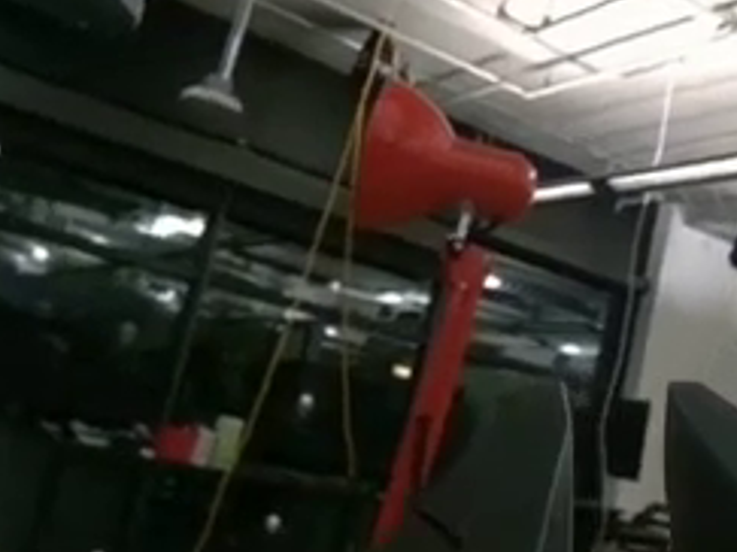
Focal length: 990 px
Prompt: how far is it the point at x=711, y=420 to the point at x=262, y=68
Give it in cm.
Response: 512.7

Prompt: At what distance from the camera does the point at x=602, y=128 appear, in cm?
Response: 491.8

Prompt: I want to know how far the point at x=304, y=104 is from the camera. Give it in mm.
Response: 5120

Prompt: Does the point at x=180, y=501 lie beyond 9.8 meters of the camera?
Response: Nope

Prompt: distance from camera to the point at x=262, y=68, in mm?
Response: 5076

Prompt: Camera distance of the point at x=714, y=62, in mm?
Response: 3982

